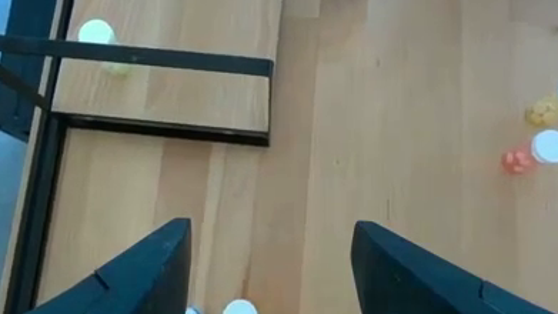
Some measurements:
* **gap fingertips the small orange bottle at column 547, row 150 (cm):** 36.2
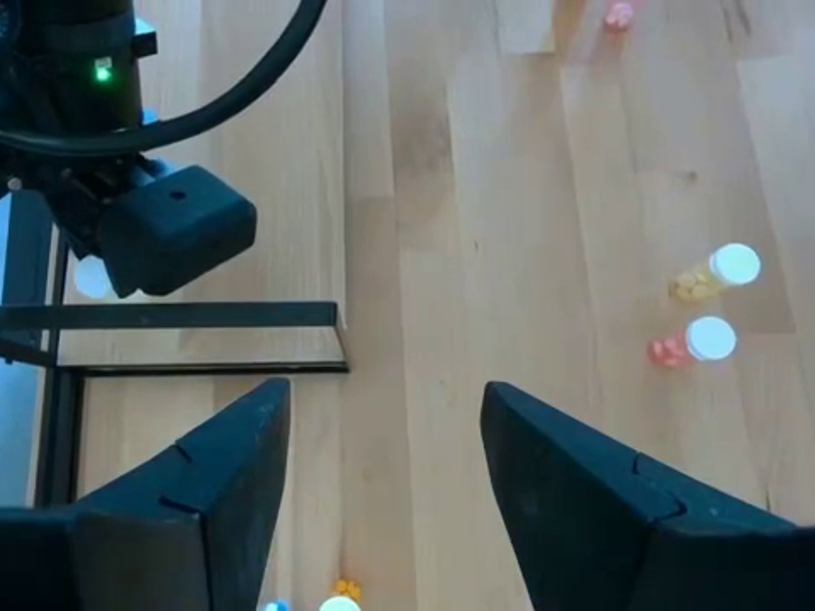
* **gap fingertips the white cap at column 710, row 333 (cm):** 32.6
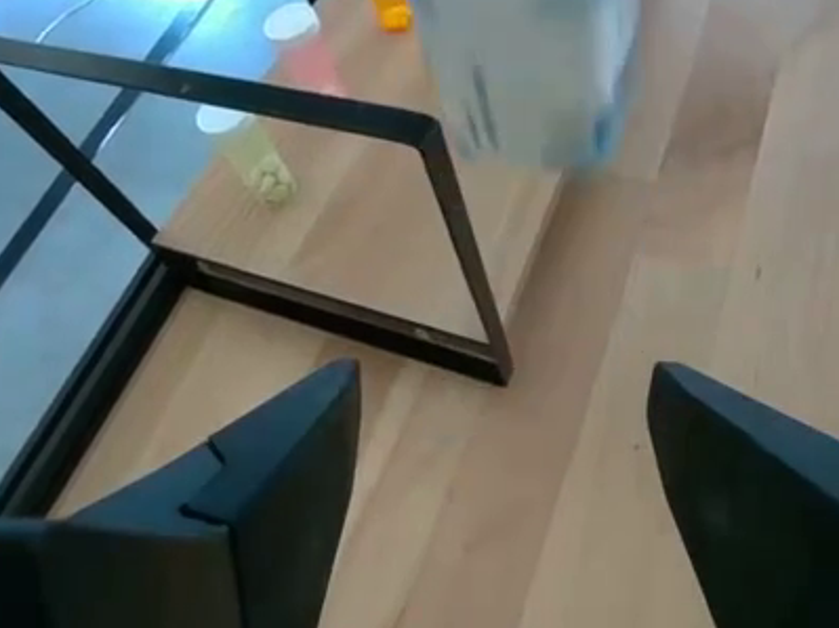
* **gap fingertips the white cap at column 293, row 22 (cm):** 28.5
